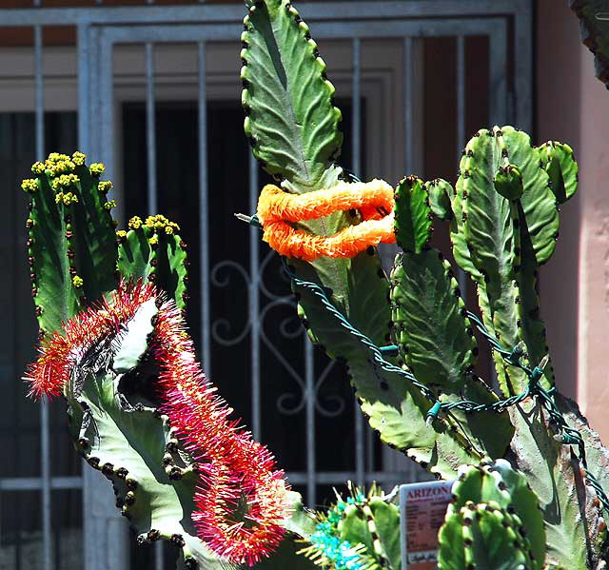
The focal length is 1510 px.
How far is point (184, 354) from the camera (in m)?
1.50
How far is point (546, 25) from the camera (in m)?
2.77
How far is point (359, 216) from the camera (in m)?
1.53
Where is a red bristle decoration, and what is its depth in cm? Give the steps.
Pixel: (195, 422)
Opposite edges: (90, 309), (281, 540)
Apparent span = sqrt((281 - 90)**2 + (540 - 309)**2) = 300 px
Actual span ~ 29.0 cm
Depth = focal length * actual span / apparent span = 1510 * 29.0 / 300 = 146.0 cm
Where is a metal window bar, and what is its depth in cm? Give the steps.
Pixel: (359, 171)
Opposite edges: (355, 38), (359, 483)
Apparent span = sqrt((359 - 355)**2 + (483 - 38)**2) = 445 px
Actual span ~ 84.9 cm
Depth = focal length * actual span / apparent span = 1510 * 84.9 / 445 = 288.1 cm
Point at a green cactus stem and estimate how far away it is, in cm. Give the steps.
Pixel: (68, 238)
Opposite edges: (59, 327), (74, 152)
Apparent span = sqrt((74 - 59)**2 + (327 - 152)**2) = 176 px
Actual span ~ 18.5 cm
Depth = focal length * actual span / apparent span = 1510 * 18.5 / 176 = 158.7 cm
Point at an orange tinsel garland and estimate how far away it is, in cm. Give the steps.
Pixel: (321, 207)
Opposite edges: (263, 224), (392, 214)
Apparent span = sqrt((392 - 263)**2 + (224 - 214)**2) = 129 px
Actual span ~ 12.7 cm
Depth = focal length * actual span / apparent span = 1510 * 12.7 / 129 = 148.7 cm
